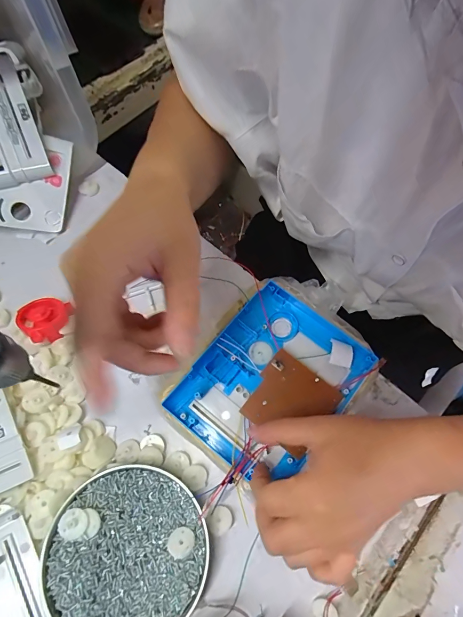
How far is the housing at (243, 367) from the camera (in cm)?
31.4
